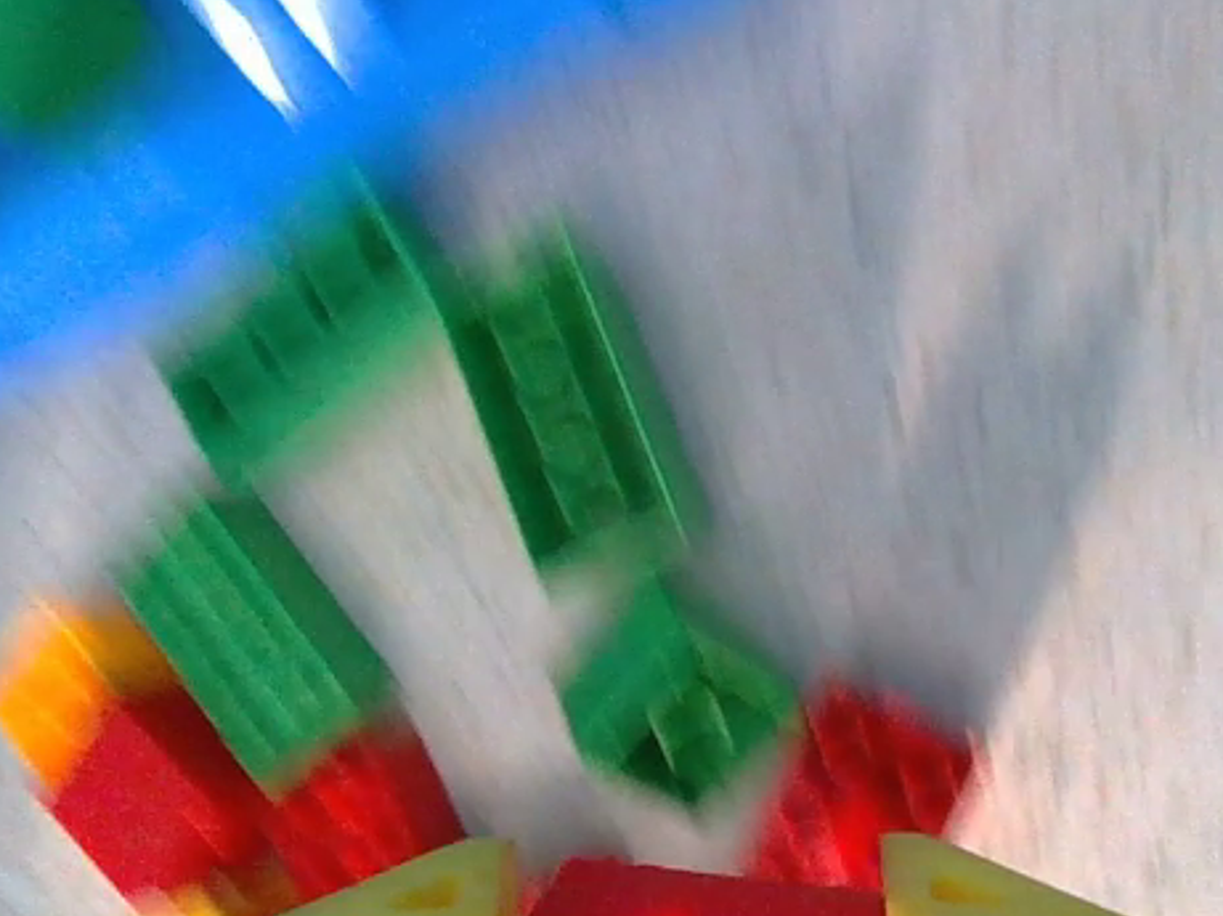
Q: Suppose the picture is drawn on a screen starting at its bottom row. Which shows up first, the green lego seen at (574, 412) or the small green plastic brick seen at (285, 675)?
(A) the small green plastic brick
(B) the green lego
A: (A) the small green plastic brick
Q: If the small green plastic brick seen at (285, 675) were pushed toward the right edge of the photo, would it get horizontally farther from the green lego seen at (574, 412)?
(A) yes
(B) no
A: (B) no
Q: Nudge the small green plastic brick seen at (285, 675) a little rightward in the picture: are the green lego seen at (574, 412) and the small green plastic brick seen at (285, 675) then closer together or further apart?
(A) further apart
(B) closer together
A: (B) closer together
